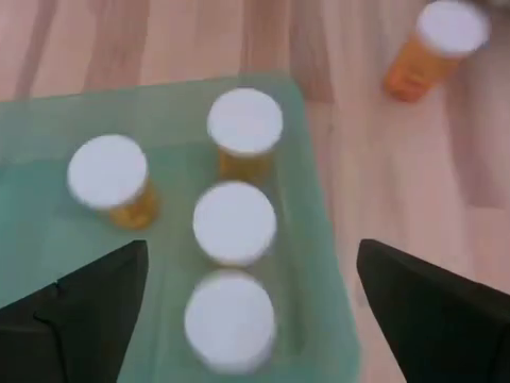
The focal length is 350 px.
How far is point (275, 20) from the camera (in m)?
0.319
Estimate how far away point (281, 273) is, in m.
0.242
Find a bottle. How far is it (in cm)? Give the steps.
Position in the image: (227, 309)
Edge pixels: (184, 322), (274, 322)
Apparent size = 274 - 184 = 90 px
Actual size ≈ 4.3 cm
Distance from the camera = focal length * actual size / apparent size = 350 * 4.3 / 90 = 16.7 cm
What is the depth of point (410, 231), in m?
0.252
